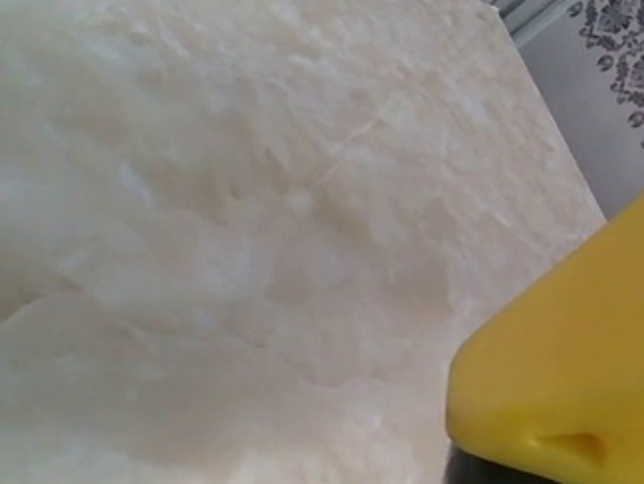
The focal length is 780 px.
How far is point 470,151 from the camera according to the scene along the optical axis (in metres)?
0.48

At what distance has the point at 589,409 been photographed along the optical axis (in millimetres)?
63

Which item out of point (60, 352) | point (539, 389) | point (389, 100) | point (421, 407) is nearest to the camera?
point (539, 389)

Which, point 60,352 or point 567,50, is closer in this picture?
point 60,352

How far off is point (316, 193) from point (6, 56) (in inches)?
5.12

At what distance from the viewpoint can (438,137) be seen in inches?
18.14

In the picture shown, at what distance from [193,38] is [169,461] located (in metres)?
0.19

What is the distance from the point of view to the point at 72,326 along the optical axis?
0.23 meters

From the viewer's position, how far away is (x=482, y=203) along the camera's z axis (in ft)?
1.50

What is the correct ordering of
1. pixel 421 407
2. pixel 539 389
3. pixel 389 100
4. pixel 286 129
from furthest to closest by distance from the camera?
pixel 389 100 → pixel 286 129 → pixel 421 407 → pixel 539 389

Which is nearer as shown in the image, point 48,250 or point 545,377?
point 545,377

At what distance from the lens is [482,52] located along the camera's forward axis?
0.59 meters

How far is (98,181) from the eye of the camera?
0.869 feet

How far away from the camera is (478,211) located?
0.45 meters

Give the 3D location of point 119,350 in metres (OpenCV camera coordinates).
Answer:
(-0.058, 0.032, 0.235)

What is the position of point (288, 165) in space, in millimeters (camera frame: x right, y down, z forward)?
(-13, -32, 342)

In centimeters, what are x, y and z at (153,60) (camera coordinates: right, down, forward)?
(-6.3, -6.9, 31.8)

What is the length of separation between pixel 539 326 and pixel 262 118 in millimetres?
284

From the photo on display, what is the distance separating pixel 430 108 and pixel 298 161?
0.509ft

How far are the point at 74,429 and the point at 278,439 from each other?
6.9cm

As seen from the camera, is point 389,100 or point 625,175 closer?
point 389,100

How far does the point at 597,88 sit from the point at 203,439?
1.856 feet

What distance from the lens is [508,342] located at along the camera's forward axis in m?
0.08
